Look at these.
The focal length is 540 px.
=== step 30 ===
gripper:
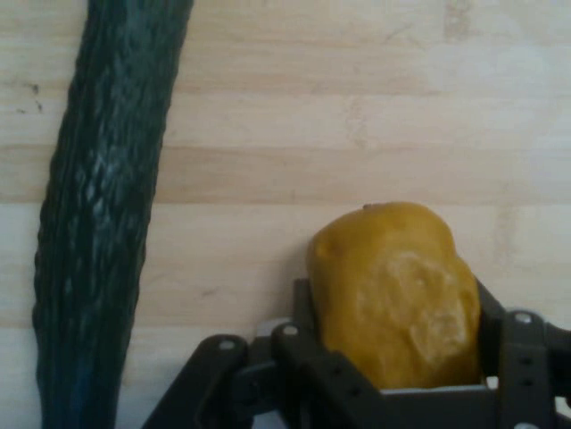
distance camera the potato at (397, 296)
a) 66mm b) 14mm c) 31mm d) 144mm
d
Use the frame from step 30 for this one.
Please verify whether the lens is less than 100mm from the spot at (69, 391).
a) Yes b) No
b
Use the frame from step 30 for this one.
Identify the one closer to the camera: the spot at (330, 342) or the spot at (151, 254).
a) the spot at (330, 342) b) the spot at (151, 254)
a
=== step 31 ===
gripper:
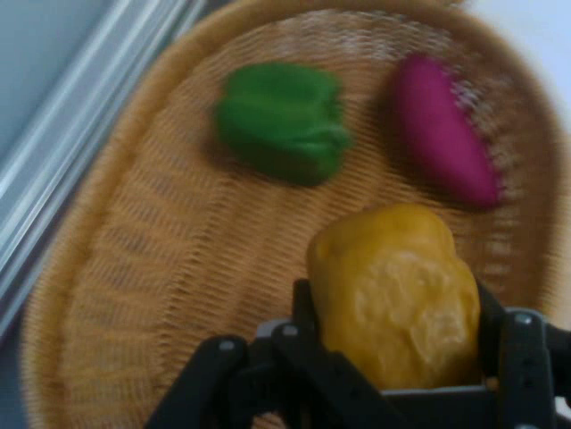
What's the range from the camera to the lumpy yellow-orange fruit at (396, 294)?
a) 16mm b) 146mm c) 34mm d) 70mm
b
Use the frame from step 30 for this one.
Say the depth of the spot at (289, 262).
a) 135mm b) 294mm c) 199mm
c
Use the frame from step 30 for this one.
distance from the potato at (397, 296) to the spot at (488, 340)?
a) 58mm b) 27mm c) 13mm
b
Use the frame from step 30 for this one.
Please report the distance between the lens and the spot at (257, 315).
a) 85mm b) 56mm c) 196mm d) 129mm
c
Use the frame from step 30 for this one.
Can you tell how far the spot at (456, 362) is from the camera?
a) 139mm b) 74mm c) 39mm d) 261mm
a
